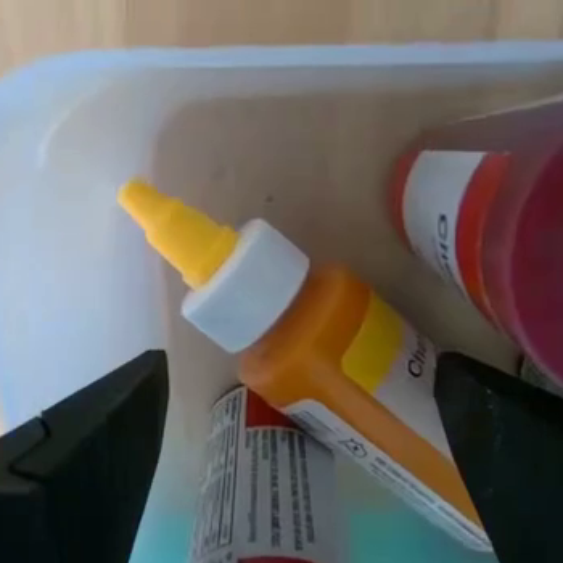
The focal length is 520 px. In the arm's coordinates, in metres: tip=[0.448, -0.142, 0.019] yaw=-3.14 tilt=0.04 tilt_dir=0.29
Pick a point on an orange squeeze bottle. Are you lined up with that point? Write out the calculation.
Orange squeeze bottle: at (308, 336)
Spot straight below the gripper: (309, 375)
Gap right in the image ~ -0.001 m
Gap up in the image ~ 0.013 m
Image right, in the arm's axes = (cos(yaw), sin(yaw)) = (cos(-3.14), sin(-3.14)) = (-1.000, -0.002)
Image up, in the arm's axes = (-sin(yaw), cos(yaw)) = (0.002, -1.000)
Move = gap right * image right + gap up * image up = -0.001 * (-1.000, -0.002) + 0.013 * (0.002, -1.000) = (0.001, -0.013) m
New position = tip + move = (0.448, -0.142) + (0.001, -0.013) = (0.449, -0.155) m
Distance to move = sqrt(0.001**2 + (-0.013)**2) = 0.013 m
Lined up (within 0.02 m)? 0.013 < 0.02, so yes
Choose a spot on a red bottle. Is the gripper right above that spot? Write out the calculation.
Red bottle: at (550, 209)
Spot straight below the gripper: (309, 375)
Gap right in the image ~ 0.022 m
Gap up in the image ~ 0.044 m
Image right, in the arm's axes = (cos(yaw), sin(yaw)) = (cos(-3.14), sin(-3.14)) = (-1.000, -0.002)
Image up, in the arm's axes = (-sin(yaw), cos(yaw)) = (0.002, -1.000)
Move = gap right * image right + gap up * image up = 0.022 * (-1.000, -0.002) + 0.044 * (0.002, -1.000) = (-0.022, -0.044) m
New position = tip + move = (0.448, -0.142) + (-0.022, -0.044) = (0.426, -0.186) m
Distance to move = sqrt((-0.022)**2 + (-0.044)**2) = 0.049 m
Lined up (within 0.02 m)? 0.049 >= 0.02, so no
